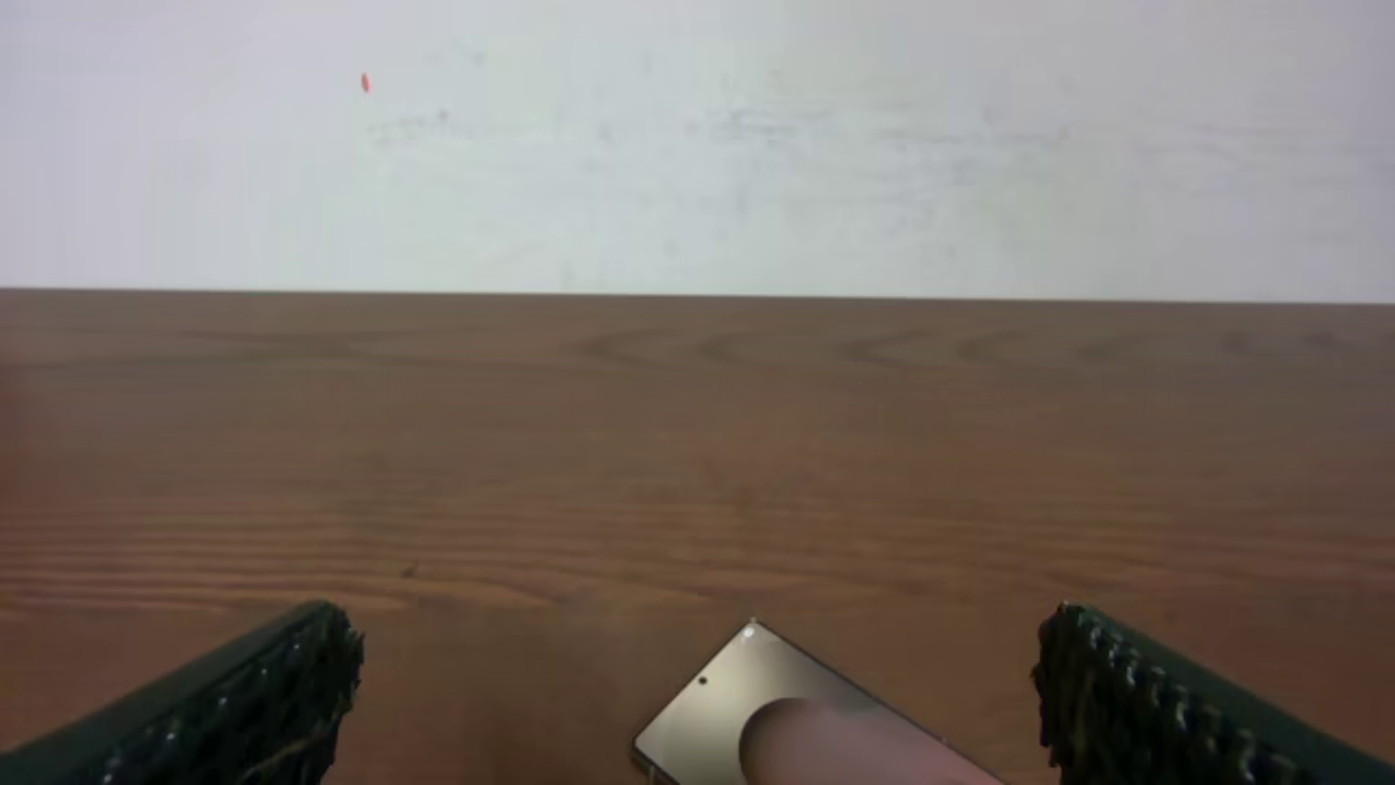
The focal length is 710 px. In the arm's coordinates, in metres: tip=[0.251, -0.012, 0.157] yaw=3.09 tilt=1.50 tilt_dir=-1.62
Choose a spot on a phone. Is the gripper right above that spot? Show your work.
Phone: at (768, 722)
Going straight down, the gripper lands: below the image
Error right in the image: about 0.032 m
Error up in the image: about 0.101 m
Image right, in the arm's axes = (cos(yaw), sin(yaw)) = (cos(3.09), sin(3.09)) = (-0.999, 0.052)
Image up, in the arm's axes = (-sin(yaw), cos(yaw)) = (-0.052, -0.999)
Move = error right * image right + error up * image up = 0.032 * (-0.999, 0.052) + 0.101 * (-0.052, -0.999) = (-0.037, -0.099) m
Goal = tip + move = (0.251, -0.012) + (-0.037, -0.099) = (0.214, -0.111) m
Distance to move = sqrt((-0.037)^2 + (-0.099)^2) = 0.106 m
Lined up (within 0.02 m)? 0.106 >= 0.02, so no
